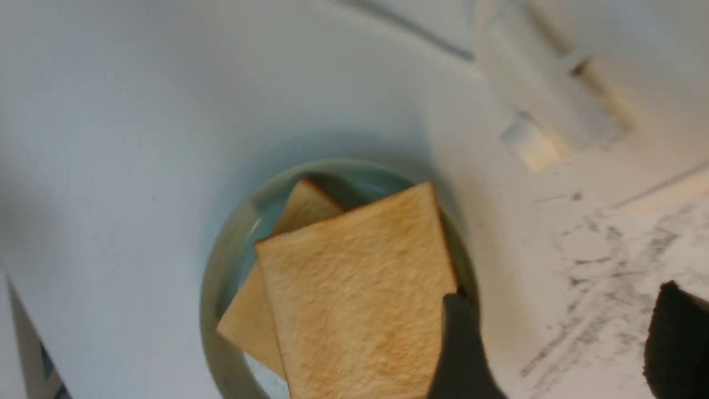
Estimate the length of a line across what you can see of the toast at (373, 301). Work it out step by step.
Actual size ≈ 11.4 cm
Edge pixels: (275, 326), (455, 282)
Size in the image = sqrt((455 - 275)^2 + (326 - 282)^2) = 185 px
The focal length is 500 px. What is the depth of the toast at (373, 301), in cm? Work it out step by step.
Depth = focal length * actual size / size in the image = 500 * 11.4 / 185 = 30.8 cm
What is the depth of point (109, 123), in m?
0.402
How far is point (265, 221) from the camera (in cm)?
35.3
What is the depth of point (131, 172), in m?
0.392
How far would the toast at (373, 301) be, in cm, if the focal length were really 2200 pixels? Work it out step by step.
Depth = focal length * actual size / size in the image = 2200 * 11.4 / 185 = 135.6 cm
